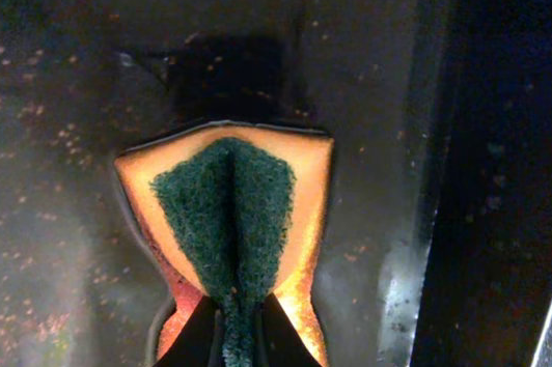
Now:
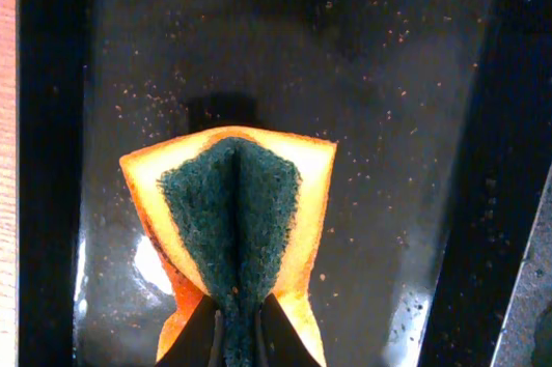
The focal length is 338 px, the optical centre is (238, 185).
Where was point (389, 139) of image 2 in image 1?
[326, 90]
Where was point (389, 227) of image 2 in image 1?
[343, 226]
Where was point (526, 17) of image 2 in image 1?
out of view
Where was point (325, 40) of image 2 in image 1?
out of view
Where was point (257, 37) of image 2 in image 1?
out of view
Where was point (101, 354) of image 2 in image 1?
out of view
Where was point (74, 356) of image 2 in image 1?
out of view
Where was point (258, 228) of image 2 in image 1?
moved
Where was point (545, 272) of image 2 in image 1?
out of view
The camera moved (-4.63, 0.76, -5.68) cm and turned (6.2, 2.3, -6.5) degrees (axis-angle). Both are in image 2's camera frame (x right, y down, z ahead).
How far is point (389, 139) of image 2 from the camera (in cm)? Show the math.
Match in image 1: (326, 90)
Lens distortion: small
Corrected for the turn = (326, 90) rotated by (-6.2, -2.3, 6.5) degrees = (318, 138)
Parallax in x = 318 - 389 = -71 px
Pixels from centre = 318 - 238 = 80 px
Depth = (focal length · move right - pixels from centre · move ahead) / parallax = (338 · (-4.63) - 80 · (-5.68)) / (-71) = (-1564.94 - (-454.4)) / (-71) = -1110.54 / (-71) = 15.6 cm
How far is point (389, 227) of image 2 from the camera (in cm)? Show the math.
Match in image 1: (343, 226)
Lens distortion: small
Corrected for the turn = (343, 226) rotated by (-6.2, -2.3, 6.5) degrees = (323, 274)
Parallax in x = 323 - 389 = -66 px
Pixels from centre = 323 - 238 = 85 px
Depth = (focal length · move right - pixels from centre · move ahead) / parallax = (338 · (-4.63) - 85 · (-5.68)) / (-66) = (-1564.94 - (-482.8)) / (-66) = -1082.14 / (-66) = 16.4 cm
